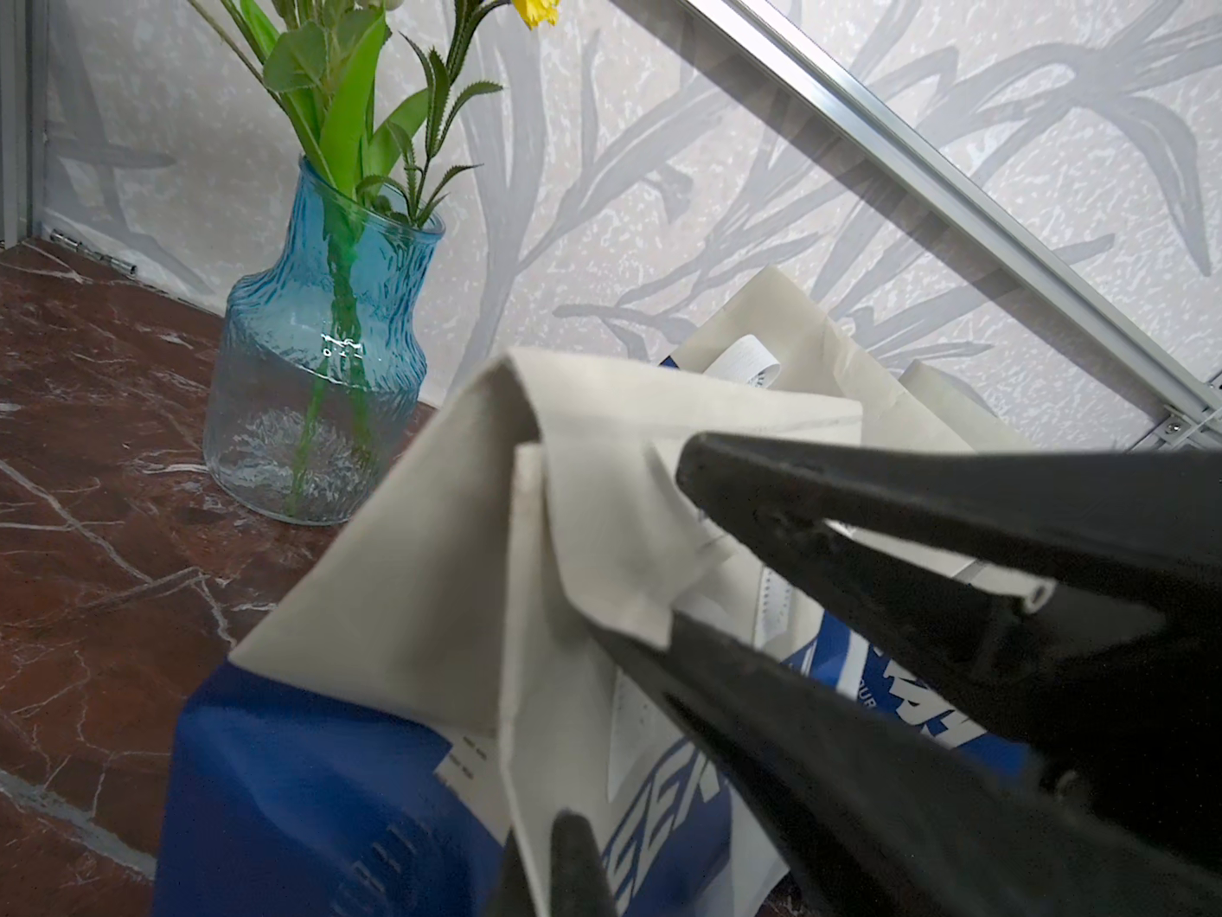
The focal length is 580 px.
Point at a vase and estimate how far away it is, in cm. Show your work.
Location: (322, 365)
Edges: (255, 509), (380, 215)
Size in pixels = √((380 − 255)² + (509 − 215)²) = 319 px
Physical size ≈ 19.0 cm
Distance from the camera = focal length × physical size ÷ size in pixels = 580 × 19.0 ÷ 319 = 34.5 cm
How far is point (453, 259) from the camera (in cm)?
55.2
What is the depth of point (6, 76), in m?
0.417
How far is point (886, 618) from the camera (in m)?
0.100
